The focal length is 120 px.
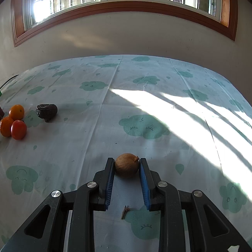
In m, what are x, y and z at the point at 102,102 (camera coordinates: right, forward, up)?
(-0.041, 0.201, 0.041)

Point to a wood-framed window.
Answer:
(124, 6)

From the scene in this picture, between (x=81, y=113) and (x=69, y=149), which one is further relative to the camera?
(x=81, y=113)

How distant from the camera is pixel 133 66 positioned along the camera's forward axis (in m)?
0.324

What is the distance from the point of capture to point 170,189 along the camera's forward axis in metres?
0.068

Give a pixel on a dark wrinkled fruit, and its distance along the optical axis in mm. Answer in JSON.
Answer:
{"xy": [47, 112], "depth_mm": 159}

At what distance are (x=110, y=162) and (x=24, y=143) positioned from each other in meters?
0.155

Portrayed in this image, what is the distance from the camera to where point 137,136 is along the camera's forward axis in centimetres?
15.4

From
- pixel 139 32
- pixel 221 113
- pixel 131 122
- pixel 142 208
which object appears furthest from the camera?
pixel 139 32

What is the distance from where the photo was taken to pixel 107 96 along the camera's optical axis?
213mm

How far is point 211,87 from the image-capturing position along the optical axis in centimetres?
27.0

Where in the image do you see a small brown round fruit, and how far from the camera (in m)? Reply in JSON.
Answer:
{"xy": [126, 167], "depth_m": 0.105}

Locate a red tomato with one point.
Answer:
[18,129]

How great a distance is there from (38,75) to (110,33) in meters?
0.420

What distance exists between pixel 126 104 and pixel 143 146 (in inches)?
3.34

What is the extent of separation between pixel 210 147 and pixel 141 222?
0.135 meters

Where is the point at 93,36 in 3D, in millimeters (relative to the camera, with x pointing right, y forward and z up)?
(-176, 508, 503)

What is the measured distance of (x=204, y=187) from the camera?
103 mm

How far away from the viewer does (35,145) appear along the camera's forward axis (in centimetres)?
14.0

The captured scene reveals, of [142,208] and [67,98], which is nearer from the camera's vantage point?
[142,208]

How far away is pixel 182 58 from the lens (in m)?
0.530

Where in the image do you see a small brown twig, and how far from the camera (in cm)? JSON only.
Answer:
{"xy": [124, 212], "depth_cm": 9.2}
